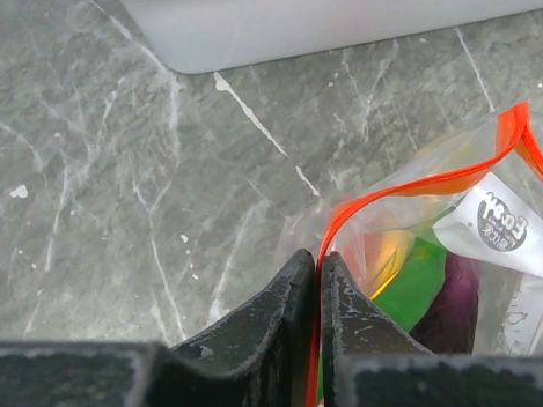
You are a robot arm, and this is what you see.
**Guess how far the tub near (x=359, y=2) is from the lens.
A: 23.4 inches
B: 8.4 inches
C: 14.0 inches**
C

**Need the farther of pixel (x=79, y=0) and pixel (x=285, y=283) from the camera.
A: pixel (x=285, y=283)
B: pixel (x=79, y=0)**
B

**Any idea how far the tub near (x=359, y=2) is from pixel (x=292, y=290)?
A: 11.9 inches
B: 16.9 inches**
A

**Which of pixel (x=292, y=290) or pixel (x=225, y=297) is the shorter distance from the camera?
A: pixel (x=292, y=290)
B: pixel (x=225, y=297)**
A

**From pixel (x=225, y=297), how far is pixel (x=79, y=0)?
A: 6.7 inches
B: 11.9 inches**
B

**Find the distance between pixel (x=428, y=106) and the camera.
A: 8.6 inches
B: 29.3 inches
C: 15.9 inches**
C

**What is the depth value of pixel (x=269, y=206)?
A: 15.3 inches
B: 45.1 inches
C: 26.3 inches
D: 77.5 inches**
A

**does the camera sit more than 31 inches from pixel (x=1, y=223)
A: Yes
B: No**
B

